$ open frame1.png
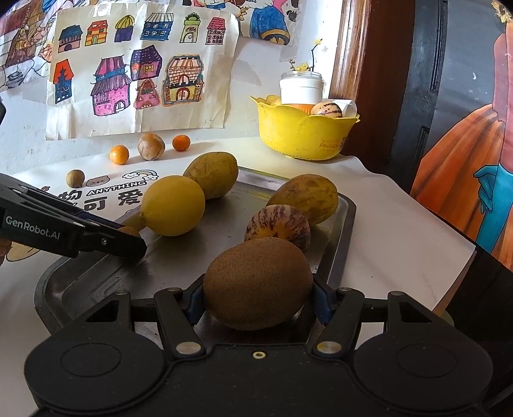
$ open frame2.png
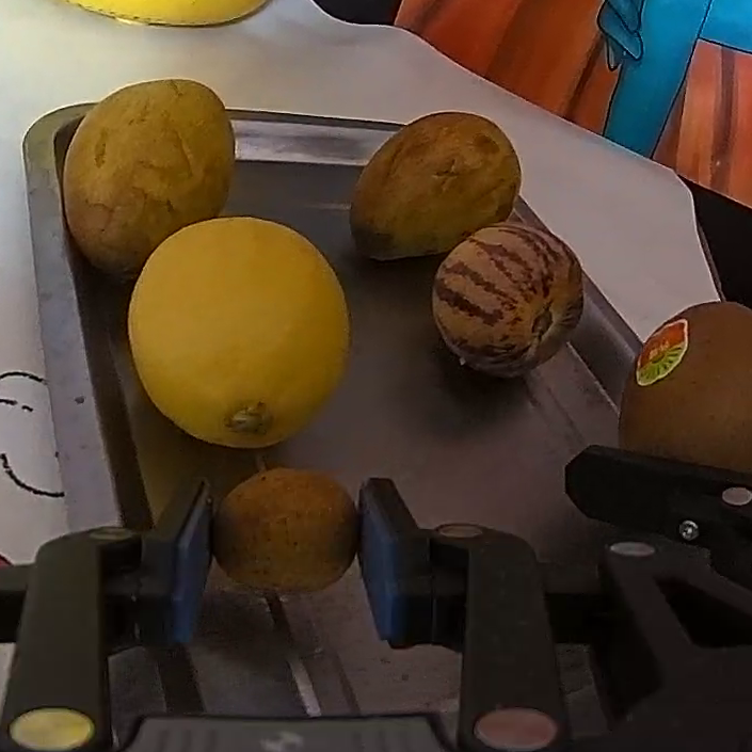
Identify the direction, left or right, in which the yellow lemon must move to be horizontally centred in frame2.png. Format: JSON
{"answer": "right"}
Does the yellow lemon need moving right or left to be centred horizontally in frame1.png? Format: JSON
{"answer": "right"}
